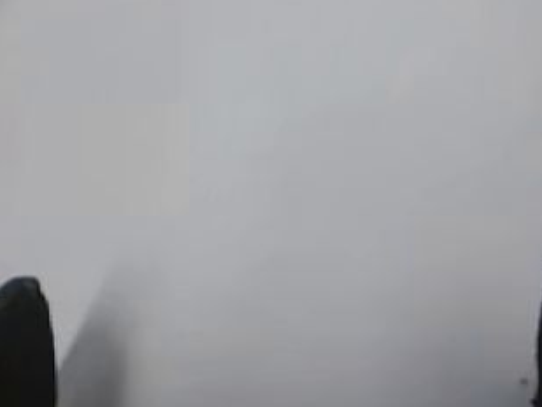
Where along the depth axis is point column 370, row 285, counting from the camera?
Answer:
about 139 millimeters
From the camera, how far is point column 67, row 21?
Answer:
about 200 millimeters
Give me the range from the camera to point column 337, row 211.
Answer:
about 151 millimeters
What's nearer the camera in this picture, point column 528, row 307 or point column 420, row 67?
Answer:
point column 528, row 307
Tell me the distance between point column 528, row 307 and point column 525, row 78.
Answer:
about 55 millimeters
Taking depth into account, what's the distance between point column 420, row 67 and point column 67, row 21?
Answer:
about 83 millimeters
